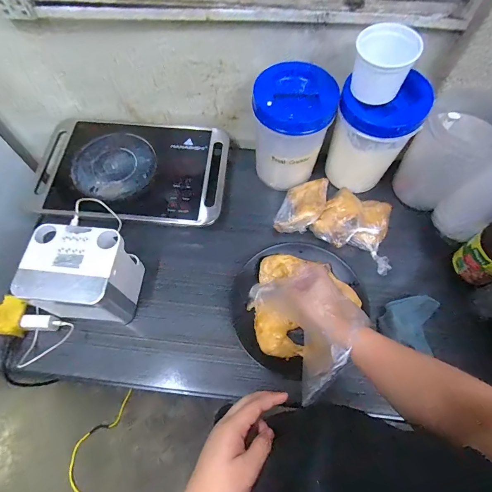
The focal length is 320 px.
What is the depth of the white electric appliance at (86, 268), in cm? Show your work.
Edges: (14, 275), (144, 275)
True size ≈ 24.9 cm
Size in pixels = 144 - 14 = 130 px
Distance from the camera = focal length × true size / size in pixels = 320 × 24.9 / 130 = 61.3 cm
